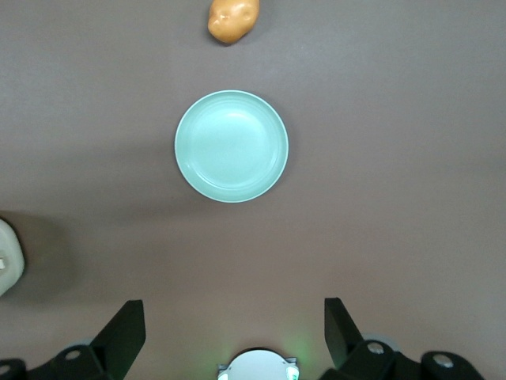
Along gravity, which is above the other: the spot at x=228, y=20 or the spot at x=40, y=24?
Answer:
The spot at x=228, y=20
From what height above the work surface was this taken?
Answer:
~22.2 inches
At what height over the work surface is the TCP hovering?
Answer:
~16.9 inches
